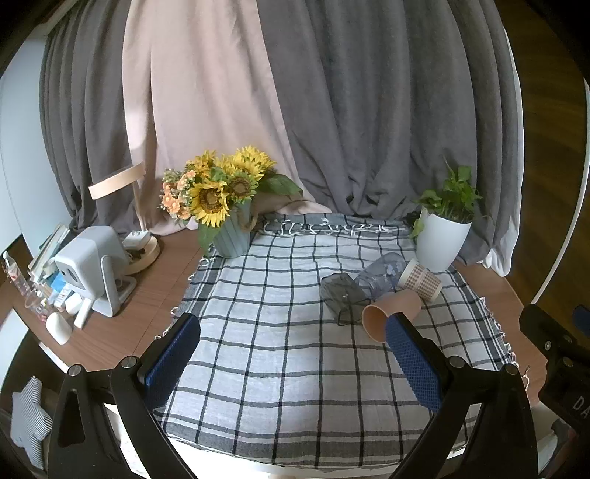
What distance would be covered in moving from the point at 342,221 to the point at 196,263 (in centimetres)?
44.0

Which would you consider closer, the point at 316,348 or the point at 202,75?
the point at 316,348

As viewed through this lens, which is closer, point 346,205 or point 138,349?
point 138,349

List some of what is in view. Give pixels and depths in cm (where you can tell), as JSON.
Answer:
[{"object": "lamp", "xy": [117, 181], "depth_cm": 40.6}, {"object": "sunflower vase", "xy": [232, 236], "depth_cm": 54.0}, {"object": "white plant pot", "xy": [441, 240], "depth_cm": 44.6}, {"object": "smoky square cup", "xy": [343, 299], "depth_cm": 38.4}, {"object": "clear patterned cup", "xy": [382, 273]}, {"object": "checked paper cup", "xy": [420, 282], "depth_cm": 41.3}]

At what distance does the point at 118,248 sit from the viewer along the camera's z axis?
16.44 inches

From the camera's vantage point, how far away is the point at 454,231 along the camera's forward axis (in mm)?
415

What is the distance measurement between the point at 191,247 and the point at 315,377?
52.1 cm

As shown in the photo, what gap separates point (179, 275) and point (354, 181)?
21.20 inches

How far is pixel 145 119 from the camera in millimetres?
498

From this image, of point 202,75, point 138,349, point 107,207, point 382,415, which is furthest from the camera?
point 107,207

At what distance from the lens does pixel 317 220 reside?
671 mm

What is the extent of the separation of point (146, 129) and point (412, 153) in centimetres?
80.4

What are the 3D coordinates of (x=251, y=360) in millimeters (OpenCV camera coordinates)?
(-69, 185, 345)

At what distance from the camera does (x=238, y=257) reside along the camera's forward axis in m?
0.58

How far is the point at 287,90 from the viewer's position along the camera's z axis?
0.49m

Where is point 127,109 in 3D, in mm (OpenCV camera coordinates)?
(-512, -435, 455)

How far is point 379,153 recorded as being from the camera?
0.52m

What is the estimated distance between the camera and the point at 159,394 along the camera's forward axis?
0.06 m
